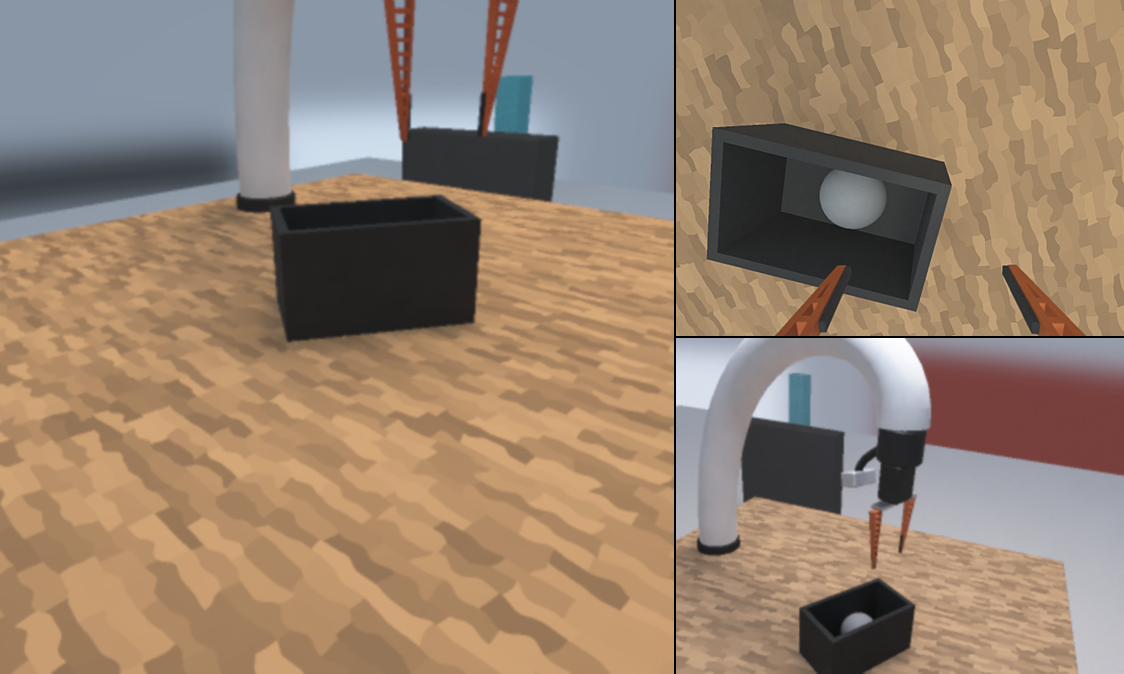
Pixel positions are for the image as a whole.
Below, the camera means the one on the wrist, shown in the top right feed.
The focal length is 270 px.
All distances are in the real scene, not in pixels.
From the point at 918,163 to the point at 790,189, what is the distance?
5.37 inches

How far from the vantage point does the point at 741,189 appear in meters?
0.202

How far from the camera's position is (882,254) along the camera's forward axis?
0.233 metres

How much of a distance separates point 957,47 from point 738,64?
0.640 ft

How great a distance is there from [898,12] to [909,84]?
0.189ft

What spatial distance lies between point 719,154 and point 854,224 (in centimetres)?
10.2

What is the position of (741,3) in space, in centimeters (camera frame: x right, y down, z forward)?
(-13.5, -14.0, 24.1)

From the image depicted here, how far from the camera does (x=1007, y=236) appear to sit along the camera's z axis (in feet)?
0.836

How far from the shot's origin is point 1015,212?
24.9 cm

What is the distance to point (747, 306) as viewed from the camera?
0.303m

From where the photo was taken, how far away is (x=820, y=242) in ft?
0.756

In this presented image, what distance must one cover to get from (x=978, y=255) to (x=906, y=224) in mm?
78

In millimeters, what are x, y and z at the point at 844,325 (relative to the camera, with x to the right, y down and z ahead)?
(-63, 178, 295)

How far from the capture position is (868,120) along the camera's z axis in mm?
248

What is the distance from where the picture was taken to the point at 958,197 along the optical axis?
0.829 ft

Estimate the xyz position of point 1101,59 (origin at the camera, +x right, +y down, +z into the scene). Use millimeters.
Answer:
(166, -88, 218)

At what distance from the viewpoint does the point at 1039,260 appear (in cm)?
25.6
